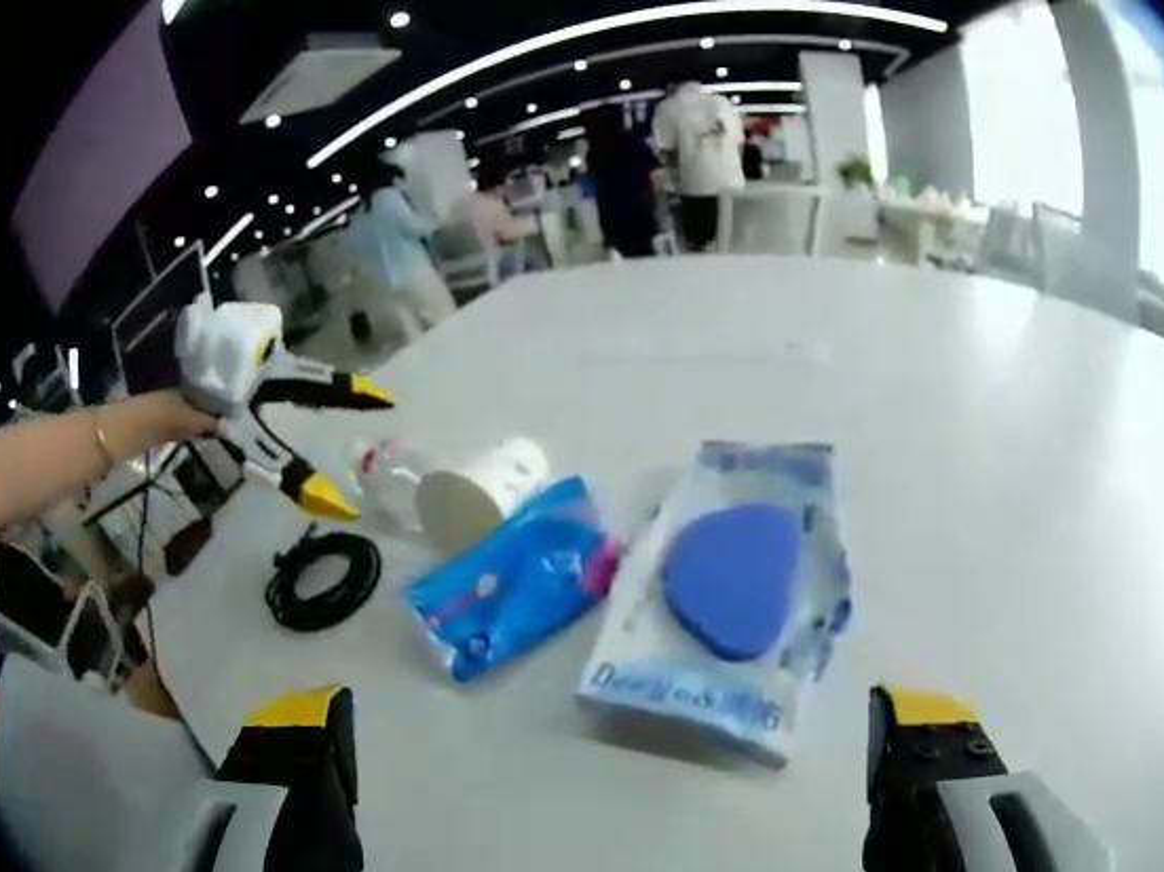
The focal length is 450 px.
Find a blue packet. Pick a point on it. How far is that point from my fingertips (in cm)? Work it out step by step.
Where the fingertips would meet: at (644, 680), depth ≈ 12.8 cm
Blue packet: at (543, 569), depth ≈ 25.5 cm
Ahead = object depth - fingertip depth = 25.5 - 12.8 = 12.7 cm
Right of the fingertips ≈ -4.8 cm
Down from the fingertips ≈ -1.4 cm
Straight-line distance = √(ahead² + right² + down²) = √(12.7² + (-4.8)² + (-1.4)²) = 13.6 cm
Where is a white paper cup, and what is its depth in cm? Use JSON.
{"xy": [463, 501], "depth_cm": 25.9}
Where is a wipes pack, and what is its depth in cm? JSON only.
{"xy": [662, 670], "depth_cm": 19.9}
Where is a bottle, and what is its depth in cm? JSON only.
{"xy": [389, 469], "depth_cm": 32.7}
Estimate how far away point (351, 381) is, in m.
0.323
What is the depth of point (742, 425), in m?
0.366
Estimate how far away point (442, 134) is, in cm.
361.6
